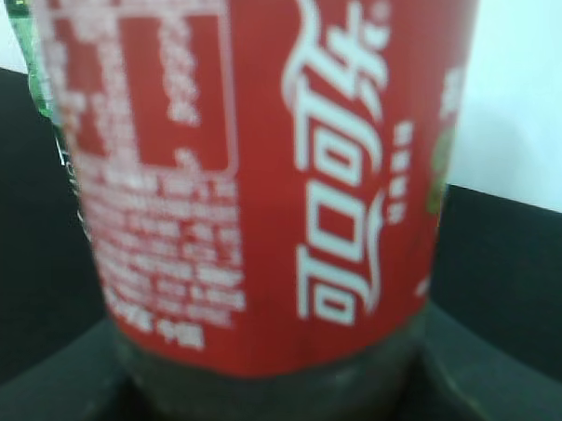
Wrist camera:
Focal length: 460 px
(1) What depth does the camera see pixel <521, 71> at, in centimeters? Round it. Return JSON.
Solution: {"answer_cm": 25}
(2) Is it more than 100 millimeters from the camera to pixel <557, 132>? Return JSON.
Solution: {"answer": true}
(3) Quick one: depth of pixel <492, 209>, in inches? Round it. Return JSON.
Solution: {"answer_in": 11}
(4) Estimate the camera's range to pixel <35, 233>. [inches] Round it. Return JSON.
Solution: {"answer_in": 10}
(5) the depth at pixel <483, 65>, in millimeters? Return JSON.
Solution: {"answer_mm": 262}
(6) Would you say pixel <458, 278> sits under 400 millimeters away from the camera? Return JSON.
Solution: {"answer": true}
